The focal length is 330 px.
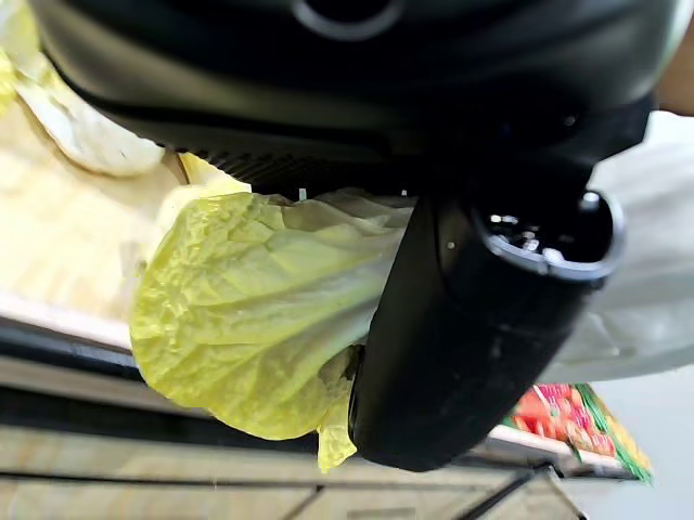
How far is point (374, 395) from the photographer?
0.278ft

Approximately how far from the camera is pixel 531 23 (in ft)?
0.129

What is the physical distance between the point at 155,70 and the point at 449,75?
0.039 meters

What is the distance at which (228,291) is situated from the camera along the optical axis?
0.085 meters

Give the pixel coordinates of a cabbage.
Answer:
(254, 313)

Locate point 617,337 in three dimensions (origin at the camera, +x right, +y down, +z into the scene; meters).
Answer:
(0.065, 0.017, 0.084)

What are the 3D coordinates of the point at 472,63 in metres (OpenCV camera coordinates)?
(0.014, -0.027, 0.043)

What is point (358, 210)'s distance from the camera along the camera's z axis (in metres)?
0.083

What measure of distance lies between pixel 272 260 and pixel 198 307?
23 millimetres

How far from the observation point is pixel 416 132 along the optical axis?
5.3cm

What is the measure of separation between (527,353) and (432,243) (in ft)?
0.090

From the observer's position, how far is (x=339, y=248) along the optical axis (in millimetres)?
82

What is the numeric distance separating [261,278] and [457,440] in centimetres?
6.4

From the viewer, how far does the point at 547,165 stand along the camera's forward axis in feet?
0.178

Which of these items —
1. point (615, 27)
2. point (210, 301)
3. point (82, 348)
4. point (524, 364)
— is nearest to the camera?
point (615, 27)

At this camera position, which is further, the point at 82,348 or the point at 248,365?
the point at 82,348

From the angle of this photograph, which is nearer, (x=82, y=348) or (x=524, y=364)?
(x=524, y=364)

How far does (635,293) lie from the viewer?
0.266 ft
